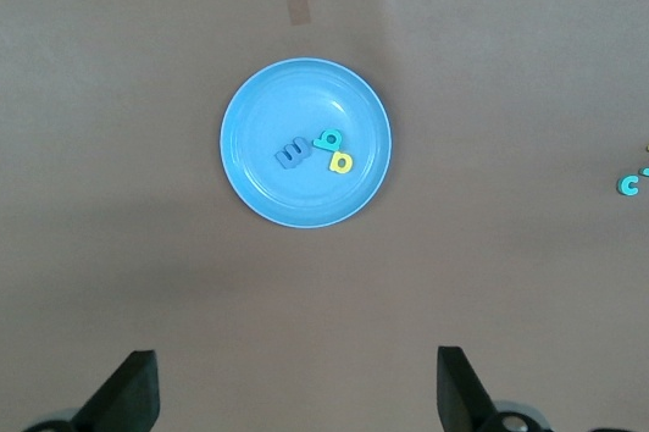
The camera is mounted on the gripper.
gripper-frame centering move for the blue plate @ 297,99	2.9 centimeters to the left, 12.0 centimeters up
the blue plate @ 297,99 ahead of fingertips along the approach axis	40.7 centimeters
